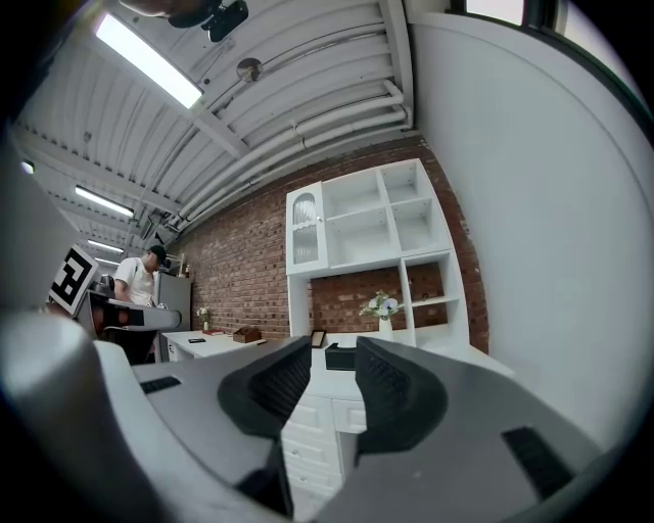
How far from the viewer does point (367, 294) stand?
1074mm

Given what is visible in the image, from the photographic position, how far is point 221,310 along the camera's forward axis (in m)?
1.59

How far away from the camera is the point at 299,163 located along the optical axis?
1.55 m

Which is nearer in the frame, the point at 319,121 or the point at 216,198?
the point at 319,121

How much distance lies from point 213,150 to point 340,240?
198.9 cm

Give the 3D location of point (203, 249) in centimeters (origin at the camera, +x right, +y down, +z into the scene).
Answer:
(-195.5, -20.0, 200.2)

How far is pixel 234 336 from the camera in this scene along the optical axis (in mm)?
1192

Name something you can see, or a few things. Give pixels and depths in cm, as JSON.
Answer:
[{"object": "tissue box", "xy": [340, 355], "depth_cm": 60.3}]

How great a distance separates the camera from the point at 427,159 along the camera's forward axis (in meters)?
1.10

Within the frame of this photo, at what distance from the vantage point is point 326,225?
0.97 metres

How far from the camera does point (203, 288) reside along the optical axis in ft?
5.93

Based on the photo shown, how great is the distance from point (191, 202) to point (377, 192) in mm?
2444

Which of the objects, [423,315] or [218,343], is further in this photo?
[218,343]

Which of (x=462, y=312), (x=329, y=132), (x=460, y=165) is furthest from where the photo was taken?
(x=329, y=132)

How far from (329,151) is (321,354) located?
181.7 cm

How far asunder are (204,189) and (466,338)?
279.4 cm

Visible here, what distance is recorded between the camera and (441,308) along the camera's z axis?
0.86 m

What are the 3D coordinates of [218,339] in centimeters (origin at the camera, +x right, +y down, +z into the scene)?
(-107.7, 74.3, 120.5)
